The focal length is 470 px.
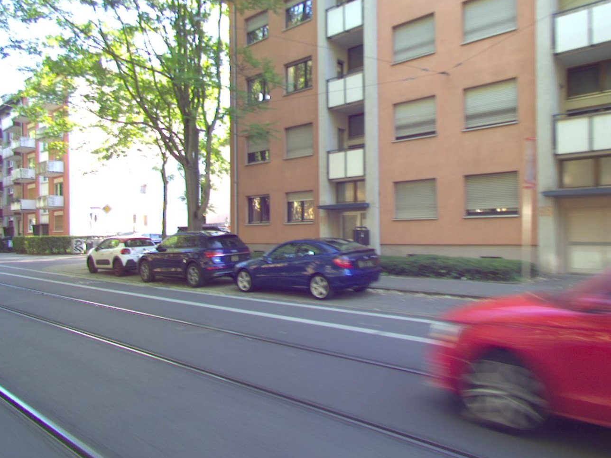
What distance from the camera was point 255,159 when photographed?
2330 centimetres

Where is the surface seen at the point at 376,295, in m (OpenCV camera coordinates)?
(1.78, 1.59, 11.64)

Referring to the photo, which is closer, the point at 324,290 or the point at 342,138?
the point at 324,290

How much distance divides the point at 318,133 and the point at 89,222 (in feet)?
71.2

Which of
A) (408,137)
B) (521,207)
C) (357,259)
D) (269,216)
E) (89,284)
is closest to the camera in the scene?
(357,259)

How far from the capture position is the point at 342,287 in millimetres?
10579

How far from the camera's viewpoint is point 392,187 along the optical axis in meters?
17.6

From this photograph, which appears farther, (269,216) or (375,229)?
(269,216)

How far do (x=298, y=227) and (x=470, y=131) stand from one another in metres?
8.54

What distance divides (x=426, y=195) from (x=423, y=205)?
1.24ft

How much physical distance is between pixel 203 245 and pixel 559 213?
1052 cm

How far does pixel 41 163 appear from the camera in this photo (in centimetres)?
3912

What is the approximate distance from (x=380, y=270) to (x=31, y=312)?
7.40 meters

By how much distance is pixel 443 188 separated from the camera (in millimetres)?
16176

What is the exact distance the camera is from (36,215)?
43648 mm

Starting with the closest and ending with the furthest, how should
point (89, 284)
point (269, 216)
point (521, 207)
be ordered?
point (521, 207) → point (89, 284) → point (269, 216)

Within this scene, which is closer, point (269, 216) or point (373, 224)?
point (373, 224)

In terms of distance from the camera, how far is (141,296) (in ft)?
40.8

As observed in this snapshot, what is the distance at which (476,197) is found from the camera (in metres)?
15.5

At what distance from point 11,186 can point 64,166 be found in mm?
11017

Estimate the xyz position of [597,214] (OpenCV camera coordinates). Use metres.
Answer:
(8.36, -0.41, 13.22)

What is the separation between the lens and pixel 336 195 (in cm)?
1998

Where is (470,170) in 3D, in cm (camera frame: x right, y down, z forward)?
(550, -188, 1547)
